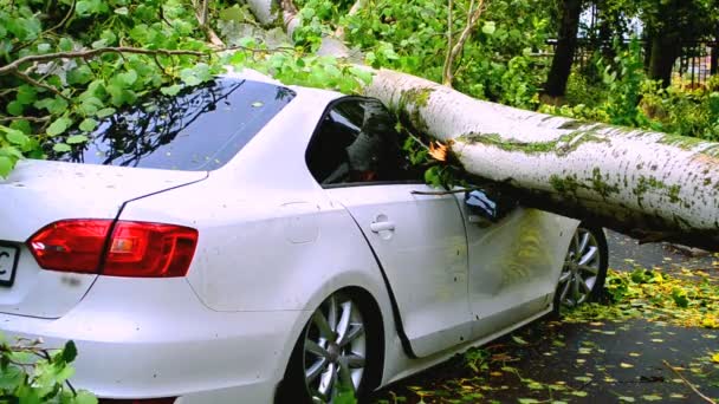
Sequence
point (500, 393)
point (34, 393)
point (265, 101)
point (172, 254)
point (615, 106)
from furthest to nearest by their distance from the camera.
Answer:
point (615, 106), point (500, 393), point (265, 101), point (172, 254), point (34, 393)

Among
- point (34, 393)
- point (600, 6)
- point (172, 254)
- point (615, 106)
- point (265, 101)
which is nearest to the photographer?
point (34, 393)

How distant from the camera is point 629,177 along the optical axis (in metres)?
4.26

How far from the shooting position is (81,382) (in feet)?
10.8

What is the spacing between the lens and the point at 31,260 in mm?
3430

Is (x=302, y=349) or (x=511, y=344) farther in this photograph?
(x=511, y=344)

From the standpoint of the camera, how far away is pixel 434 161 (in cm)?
522

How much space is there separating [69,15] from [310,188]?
1.85 metres

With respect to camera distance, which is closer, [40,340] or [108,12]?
[40,340]

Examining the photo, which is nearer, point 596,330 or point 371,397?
point 371,397

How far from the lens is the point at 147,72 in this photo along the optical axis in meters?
4.61

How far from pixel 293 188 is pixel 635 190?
147cm

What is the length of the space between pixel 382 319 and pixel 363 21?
2826 mm

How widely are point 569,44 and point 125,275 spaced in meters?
22.0

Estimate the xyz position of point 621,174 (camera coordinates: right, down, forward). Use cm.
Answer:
(114, -12, 429)

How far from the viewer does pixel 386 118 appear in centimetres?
512

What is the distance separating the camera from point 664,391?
17.3 feet

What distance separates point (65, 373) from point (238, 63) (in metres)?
2.17

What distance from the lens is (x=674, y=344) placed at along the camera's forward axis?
6.37 meters

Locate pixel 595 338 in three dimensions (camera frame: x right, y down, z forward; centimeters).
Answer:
(154, 89, 643)

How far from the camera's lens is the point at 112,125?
422 centimetres

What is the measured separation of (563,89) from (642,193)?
2119cm

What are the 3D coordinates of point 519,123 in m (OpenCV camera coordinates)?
(0.82, -0.40, 5.05)
